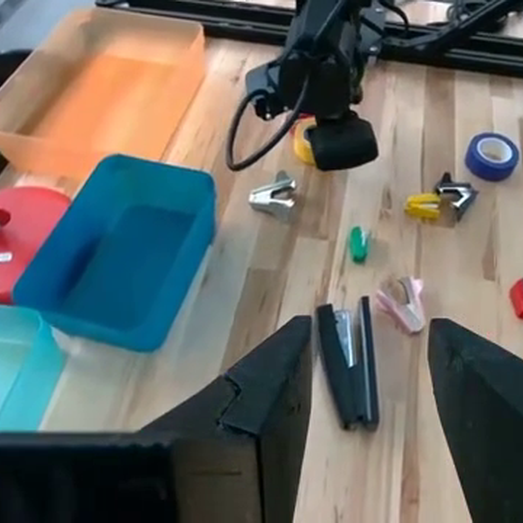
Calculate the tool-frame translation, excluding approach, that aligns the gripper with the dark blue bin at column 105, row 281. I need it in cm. left by 24.4 cm, then down by 12.5 cm
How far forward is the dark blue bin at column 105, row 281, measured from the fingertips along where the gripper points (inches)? 13.9 in
